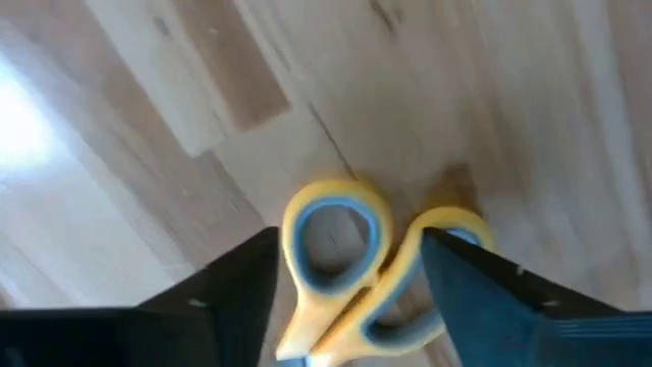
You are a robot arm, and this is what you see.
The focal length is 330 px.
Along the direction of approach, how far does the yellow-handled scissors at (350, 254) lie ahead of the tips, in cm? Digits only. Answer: 1.2
